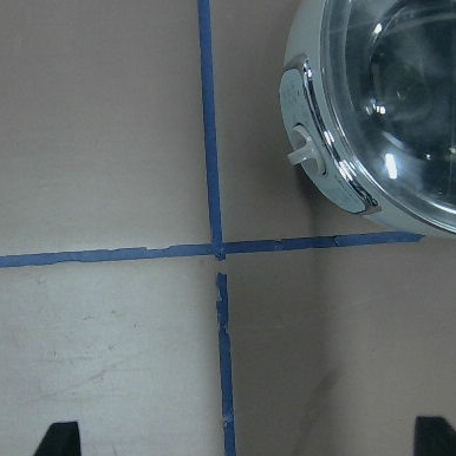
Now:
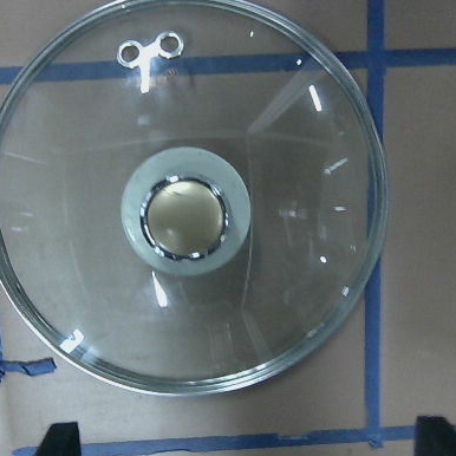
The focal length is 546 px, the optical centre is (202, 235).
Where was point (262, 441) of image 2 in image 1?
[135, 253]
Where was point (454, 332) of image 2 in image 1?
[273, 167]
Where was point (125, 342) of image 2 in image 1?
[30, 175]
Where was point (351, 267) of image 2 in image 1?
[194, 117]
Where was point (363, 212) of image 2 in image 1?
[200, 75]
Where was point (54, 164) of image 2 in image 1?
out of view
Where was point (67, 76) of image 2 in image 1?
out of view
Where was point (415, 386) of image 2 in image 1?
[247, 209]
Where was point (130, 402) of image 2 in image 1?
[35, 222]
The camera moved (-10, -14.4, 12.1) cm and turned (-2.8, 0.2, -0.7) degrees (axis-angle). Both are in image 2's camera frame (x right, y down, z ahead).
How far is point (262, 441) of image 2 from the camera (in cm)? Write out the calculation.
Match in image 1: (135, 253)
Lens distortion: small
Without the rotation = (135, 253) rotated by (2.8, -0.2, 0.7) degrees = (133, 225)
Disparity in y = 225 - 441 = -216 px
Pixels from centre = 225 - 235 = -10 px
Depth = (focal length · move down - pixels from centre · move ahead) / disparity = (546 · (-14.4) - (-10) · 12.1) / (-216) = (-7862.4 - (-121)) / (-216) = -7741.4 / (-216) = 35.8 cm
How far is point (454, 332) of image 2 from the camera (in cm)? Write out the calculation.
Match in image 1: (273, 167)
Lens distortion: small
Without the rotation = (273, 167) rotated by (2.8, -0.2, 0.7) degrees = (273, 141)
Disparity in y = 141 - 332 = -191 px
Pixels from centre = 141 - 235 = -94 px
Depth = (focal length · move down - pixels from centre · move ahead) / disparity = (546 · (-14.4) - (-94) · 12.1) / (-191) = (-7862.4 - (-1137.4)) / (-191) = -6725 / (-191) = 35.2 cm
